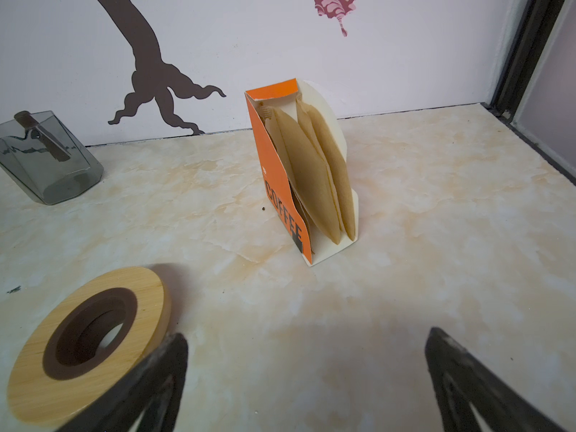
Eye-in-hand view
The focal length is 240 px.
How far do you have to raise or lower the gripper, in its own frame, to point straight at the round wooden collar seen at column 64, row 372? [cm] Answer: Go 7.4 centimetres down.
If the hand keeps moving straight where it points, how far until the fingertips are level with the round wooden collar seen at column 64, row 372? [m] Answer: I'd say 0.034 metres.
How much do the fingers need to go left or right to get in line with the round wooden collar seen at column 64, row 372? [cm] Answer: 15.5 centimetres to the left.
